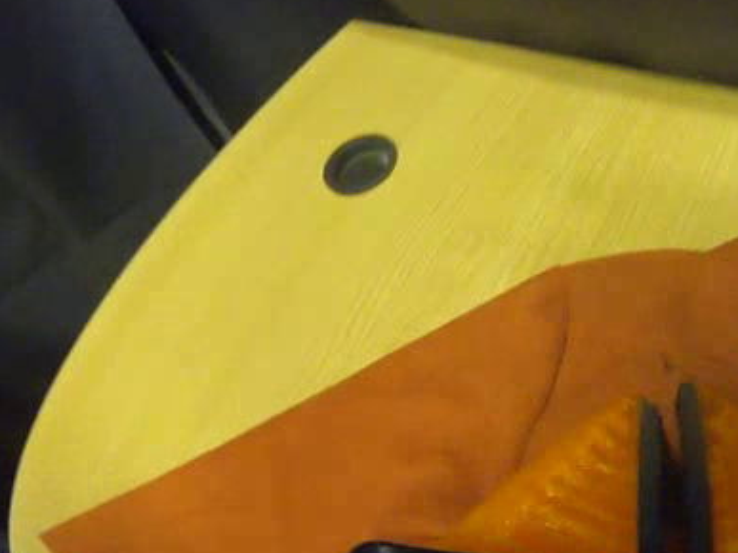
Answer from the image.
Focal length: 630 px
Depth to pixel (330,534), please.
28.9 cm

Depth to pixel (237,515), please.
31.6 cm

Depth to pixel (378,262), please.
37.5 cm

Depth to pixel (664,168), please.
31.8 cm

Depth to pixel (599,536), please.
9.0 cm

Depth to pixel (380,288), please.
36.3 cm

